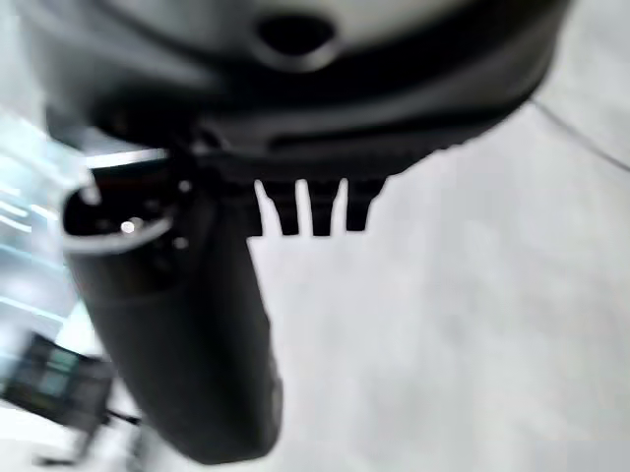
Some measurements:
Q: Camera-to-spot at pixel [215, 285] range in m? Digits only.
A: 0.060
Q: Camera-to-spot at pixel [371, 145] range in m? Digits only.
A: 0.058
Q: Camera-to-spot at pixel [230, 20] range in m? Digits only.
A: 0.041
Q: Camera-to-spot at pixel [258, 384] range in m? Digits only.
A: 0.085
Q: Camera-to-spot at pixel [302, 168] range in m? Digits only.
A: 0.066
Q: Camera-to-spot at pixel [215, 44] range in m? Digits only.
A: 0.044
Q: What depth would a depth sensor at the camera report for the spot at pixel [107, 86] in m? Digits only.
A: 0.049
